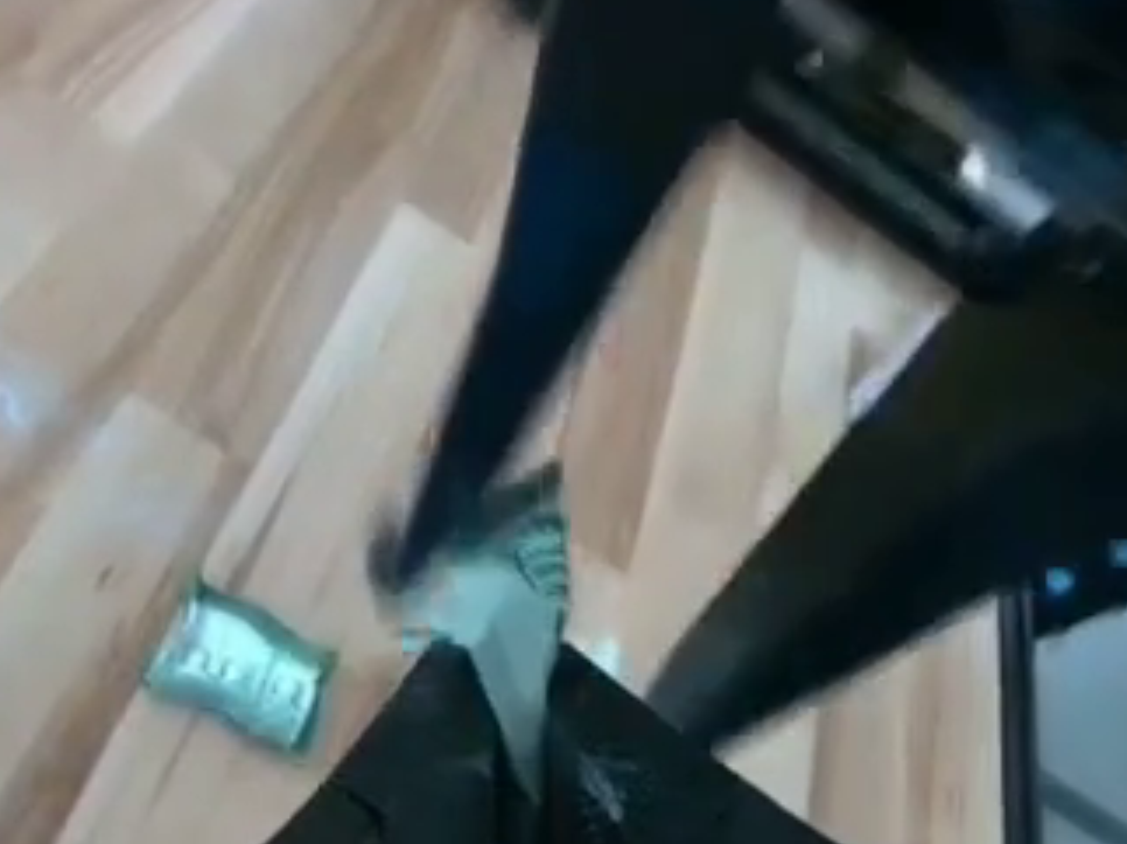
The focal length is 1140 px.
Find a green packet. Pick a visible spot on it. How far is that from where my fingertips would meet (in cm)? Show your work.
Where the fingertips would meet: pixel (514, 706), depth ≈ 11.0 cm
Green packet: pixel (236, 667), depth ≈ 30.5 cm
Ahead = object depth − fingertip depth = 30.5 − 11.0 = 19.5 cm
Right of the fingertips ≈ -5.7 cm
Down from the fingertips ≈ 2.4 cm
Distance = √(ahead² + right² + down²) = √(19.5² + (-5.7)² + 2.4²) = 20.5 cm
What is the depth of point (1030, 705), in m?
0.474
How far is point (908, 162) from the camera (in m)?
0.631
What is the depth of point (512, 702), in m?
0.094
